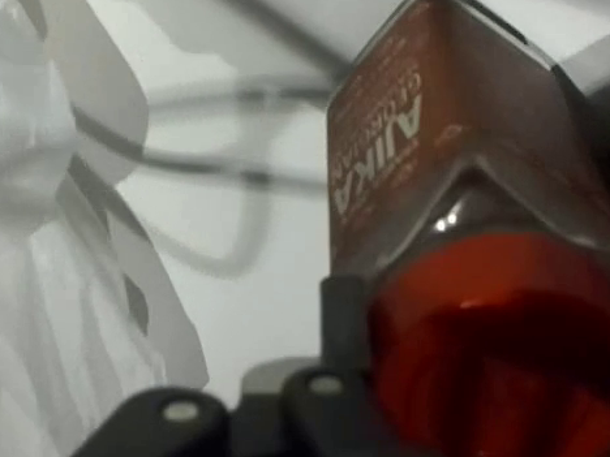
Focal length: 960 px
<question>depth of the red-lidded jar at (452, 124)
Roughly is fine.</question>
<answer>approximately 18 cm</answer>
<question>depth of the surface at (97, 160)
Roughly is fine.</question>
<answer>approximately 27 cm</answer>
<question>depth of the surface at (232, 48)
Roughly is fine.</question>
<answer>approximately 25 cm</answer>
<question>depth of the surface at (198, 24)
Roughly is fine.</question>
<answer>approximately 24 cm</answer>
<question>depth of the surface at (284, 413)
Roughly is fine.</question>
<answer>approximately 12 cm</answer>
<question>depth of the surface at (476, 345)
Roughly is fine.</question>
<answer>approximately 15 cm</answer>
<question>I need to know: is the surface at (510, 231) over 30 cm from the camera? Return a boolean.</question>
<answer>false</answer>
